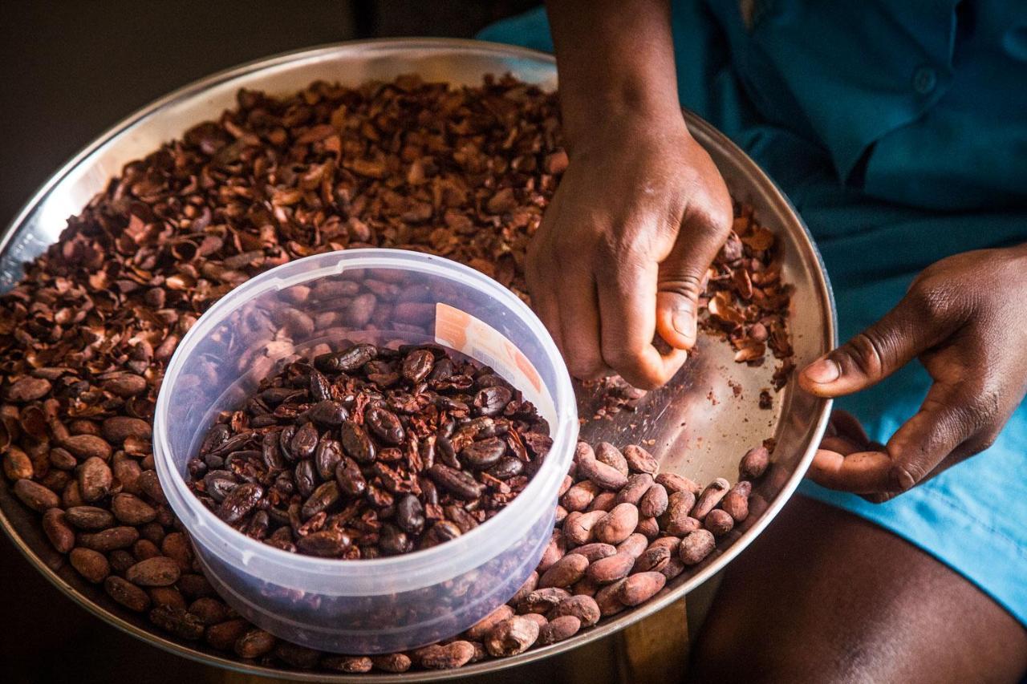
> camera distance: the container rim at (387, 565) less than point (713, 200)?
Yes.
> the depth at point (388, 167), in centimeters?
I'd say 80.7cm.
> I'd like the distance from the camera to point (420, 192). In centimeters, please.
Close to 79.3cm.
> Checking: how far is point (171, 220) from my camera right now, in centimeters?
Somewhere near 77.6cm.
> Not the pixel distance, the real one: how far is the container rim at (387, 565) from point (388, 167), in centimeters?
Best guess: 30.2cm.
